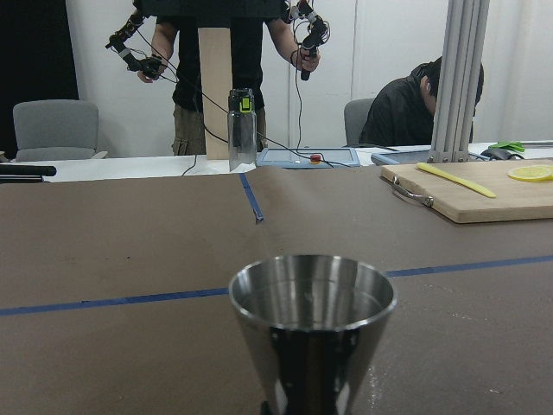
how wide would u say the bottle at x=243, y=123 is
A: 6.6 cm
B: 3.1 cm
A
For this image, determine the depth of the bottle at x=243, y=123.
A: 56.2 cm
B: 93.6 cm
B
What's the end-to-end length of the bottle at x=243, y=123?
A: 49.2 cm
B: 17.2 cm
C: 29.1 cm
D: 10.2 cm
B
So how far away from us is the wooden board at x=521, y=201 in this picture?
A: 11.7 cm
B: 24.4 cm
C: 50.9 cm
D: 106.3 cm
C
